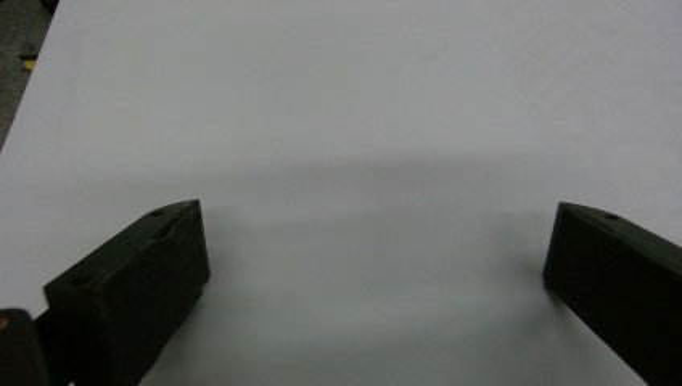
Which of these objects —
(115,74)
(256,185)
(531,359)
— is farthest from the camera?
(115,74)

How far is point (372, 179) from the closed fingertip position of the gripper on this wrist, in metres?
0.013

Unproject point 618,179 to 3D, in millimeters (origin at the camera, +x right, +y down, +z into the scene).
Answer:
(92, -5, 115)

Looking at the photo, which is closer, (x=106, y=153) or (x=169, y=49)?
(x=106, y=153)

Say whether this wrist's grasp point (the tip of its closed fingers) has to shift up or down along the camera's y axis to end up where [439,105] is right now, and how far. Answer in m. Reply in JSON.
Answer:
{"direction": "up", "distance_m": 0.041}

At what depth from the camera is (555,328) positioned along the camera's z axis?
3.68 inches

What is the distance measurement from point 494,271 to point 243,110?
104 millimetres

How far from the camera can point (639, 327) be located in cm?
6.1

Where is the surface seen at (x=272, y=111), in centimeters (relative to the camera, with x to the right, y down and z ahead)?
(-2.6, -3.1, 13.2)

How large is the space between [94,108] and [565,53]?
0.189 m

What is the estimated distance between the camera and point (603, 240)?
2.65 inches

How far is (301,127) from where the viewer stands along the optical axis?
0.128 m

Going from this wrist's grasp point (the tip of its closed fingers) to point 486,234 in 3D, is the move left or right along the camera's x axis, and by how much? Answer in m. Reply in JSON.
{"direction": "right", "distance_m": 0.036}

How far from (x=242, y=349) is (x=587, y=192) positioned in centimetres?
11.8

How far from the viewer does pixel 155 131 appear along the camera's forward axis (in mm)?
129

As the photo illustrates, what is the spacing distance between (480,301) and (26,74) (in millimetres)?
201

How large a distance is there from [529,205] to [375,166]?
5.2cm

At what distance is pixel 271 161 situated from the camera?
0.122 metres

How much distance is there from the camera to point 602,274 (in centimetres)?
6.8

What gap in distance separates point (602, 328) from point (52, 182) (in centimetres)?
16.4

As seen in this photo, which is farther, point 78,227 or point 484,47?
point 484,47

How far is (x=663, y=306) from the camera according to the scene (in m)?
0.060

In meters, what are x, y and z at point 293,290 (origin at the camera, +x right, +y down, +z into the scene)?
(-0.014, 0.029, 0.103)

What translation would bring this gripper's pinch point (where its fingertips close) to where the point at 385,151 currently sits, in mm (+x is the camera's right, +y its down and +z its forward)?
(6, -22, 9)

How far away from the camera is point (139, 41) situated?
0.150m

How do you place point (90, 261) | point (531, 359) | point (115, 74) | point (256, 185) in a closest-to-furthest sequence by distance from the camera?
point (90, 261) < point (531, 359) < point (256, 185) < point (115, 74)

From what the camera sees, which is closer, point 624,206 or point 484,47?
point 624,206
